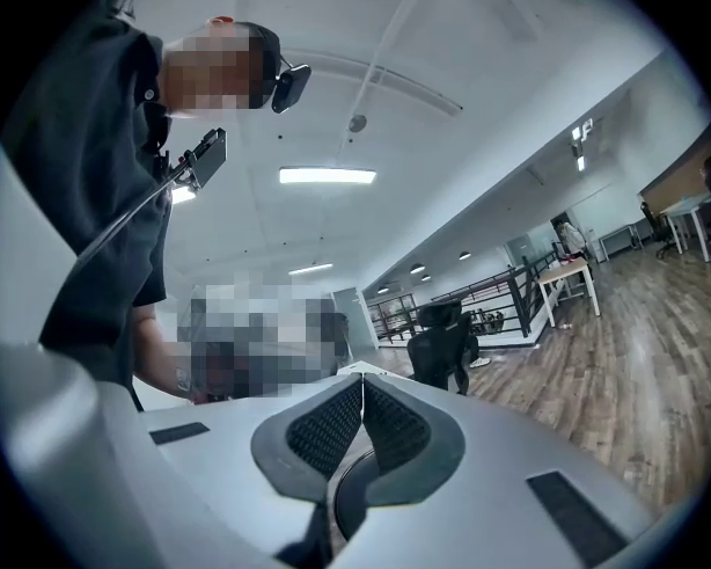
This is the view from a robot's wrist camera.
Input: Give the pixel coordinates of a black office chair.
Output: (446,337)
